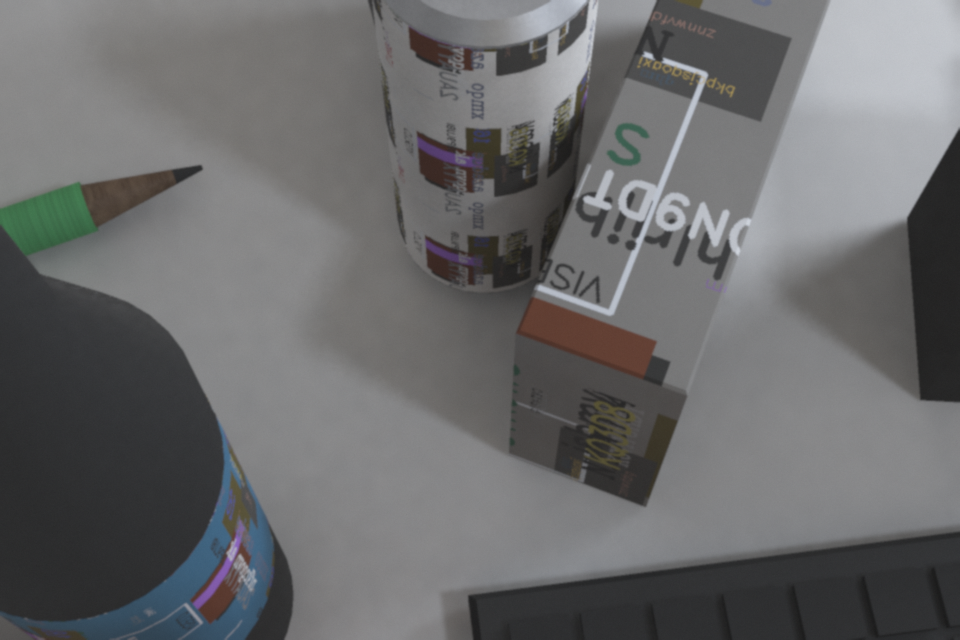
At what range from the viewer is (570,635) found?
36.6 centimetres

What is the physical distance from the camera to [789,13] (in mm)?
358

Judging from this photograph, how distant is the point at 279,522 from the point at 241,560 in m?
0.086

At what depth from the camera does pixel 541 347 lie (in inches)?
12.77

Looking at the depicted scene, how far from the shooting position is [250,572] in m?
0.321

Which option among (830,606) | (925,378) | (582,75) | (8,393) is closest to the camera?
(8,393)

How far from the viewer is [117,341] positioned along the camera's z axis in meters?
0.240

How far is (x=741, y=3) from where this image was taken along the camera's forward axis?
0.360m

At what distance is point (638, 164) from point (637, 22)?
0.458 ft

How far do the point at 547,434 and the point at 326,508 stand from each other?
69 mm

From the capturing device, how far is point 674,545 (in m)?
0.393

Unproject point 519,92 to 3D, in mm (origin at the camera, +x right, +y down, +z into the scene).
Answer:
(9, -52, 323)

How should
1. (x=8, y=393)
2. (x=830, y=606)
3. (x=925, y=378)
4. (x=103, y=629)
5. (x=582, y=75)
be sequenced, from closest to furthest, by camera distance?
(x=8, y=393)
(x=103, y=629)
(x=582, y=75)
(x=830, y=606)
(x=925, y=378)

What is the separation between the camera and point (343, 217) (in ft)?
1.428

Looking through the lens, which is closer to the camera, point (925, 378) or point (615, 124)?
point (615, 124)

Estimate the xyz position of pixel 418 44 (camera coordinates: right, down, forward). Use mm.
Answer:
(-14, -61, 312)

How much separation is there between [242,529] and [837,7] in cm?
27.9

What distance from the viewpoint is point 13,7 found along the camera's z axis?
1.534 ft

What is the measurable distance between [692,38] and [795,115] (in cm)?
10.6

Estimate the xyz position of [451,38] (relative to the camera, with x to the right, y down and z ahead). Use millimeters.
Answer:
(-6, -61, 305)

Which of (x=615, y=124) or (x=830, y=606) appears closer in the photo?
(x=615, y=124)
